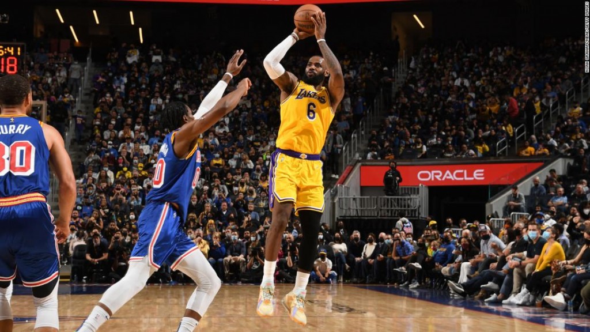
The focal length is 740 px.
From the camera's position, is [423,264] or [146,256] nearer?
[146,256]

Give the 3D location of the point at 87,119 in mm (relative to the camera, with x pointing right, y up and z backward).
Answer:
(-7526, 1681, -26688)

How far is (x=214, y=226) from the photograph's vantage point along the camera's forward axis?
60.1 feet

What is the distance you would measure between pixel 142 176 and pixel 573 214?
468 inches

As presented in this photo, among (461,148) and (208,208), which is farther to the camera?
(461,148)

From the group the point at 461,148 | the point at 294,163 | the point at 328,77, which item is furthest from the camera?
the point at 461,148

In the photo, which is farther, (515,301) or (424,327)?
(515,301)

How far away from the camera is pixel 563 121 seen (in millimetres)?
22000

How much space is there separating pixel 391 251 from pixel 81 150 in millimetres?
11921

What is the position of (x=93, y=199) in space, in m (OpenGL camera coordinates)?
(-5.58, -0.92, -20.34)

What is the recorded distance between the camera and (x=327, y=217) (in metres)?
21.8

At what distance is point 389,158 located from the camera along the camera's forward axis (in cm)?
2330

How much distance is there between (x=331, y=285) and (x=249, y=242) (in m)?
2.32

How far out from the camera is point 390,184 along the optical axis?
2127 cm

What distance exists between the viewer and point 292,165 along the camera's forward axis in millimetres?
7027

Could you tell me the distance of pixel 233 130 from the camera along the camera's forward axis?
25391 millimetres

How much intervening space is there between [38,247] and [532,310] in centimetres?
872

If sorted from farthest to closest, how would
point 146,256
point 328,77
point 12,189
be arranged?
point 328,77 → point 146,256 → point 12,189

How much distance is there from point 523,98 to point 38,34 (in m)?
21.1

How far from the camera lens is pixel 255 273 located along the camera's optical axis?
712 inches

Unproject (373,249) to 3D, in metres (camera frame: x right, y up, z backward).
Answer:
(2.00, -2.13, -18.69)

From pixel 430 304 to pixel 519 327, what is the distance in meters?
3.53

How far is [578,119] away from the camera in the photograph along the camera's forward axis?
21891 millimetres
